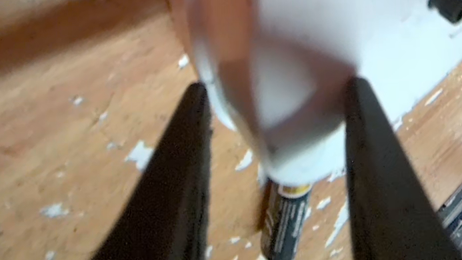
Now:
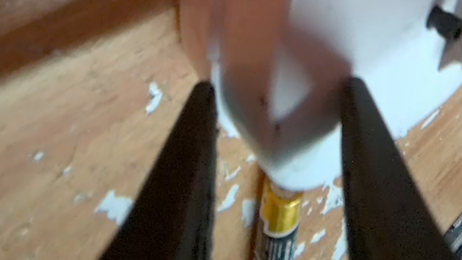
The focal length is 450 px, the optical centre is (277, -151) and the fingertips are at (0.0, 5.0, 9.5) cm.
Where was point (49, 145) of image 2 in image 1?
[88, 90]
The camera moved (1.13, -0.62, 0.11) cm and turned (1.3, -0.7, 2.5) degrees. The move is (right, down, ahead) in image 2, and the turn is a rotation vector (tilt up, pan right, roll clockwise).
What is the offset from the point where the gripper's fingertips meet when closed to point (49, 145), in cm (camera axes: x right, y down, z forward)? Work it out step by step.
Same point in image 1: (88, 90)
Lens distortion: small
Without the rotation = (88, 90) rotated by (-1.3, 0.7, -2.5) degrees = (103, 110)
Shift in x = 103 - 49 = 54 px
Pixels from centre = 103 - 277 = -174 px
Depth = (focal length * move right - pixels from centre * move ahead) / shift = (450 * 1.13 - (-174) * 0.11) / 54 = (508.5 - (-19.14)) / 54 = 527.64 / 54 = 9.8 cm
Right of the camera ~ -5.0 cm
Down from the camera ~ 6.0 cm
From the fingertips = (right, down, depth) - fingertips = (-5.0, 6.0, 9.8) - (0.0, 5.0, 9.5) = (-5.0, 1.0, 0.3) cm
If I closed now, would that point be between the fingertips? maybe
